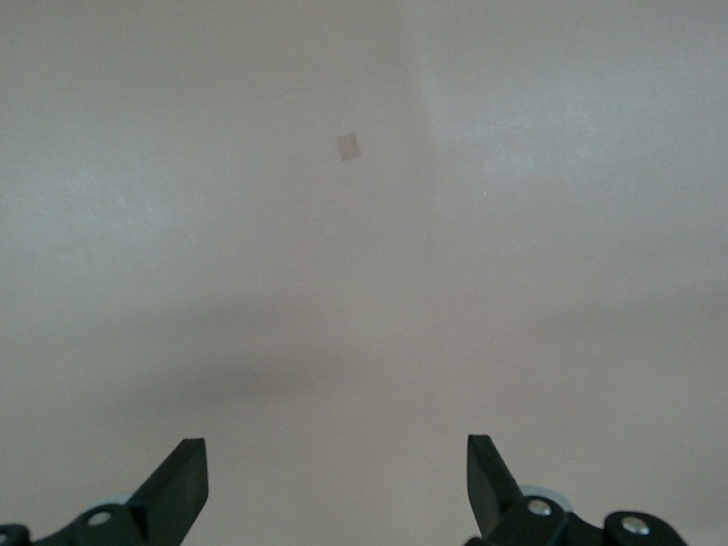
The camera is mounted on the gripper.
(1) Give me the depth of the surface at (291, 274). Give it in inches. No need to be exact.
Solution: 22
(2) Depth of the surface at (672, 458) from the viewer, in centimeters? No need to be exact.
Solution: 59
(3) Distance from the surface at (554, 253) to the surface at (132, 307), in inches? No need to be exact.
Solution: 21
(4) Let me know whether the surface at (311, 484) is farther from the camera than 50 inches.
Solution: no
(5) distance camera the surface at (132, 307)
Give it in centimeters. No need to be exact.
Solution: 56
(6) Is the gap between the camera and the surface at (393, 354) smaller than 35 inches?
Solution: yes
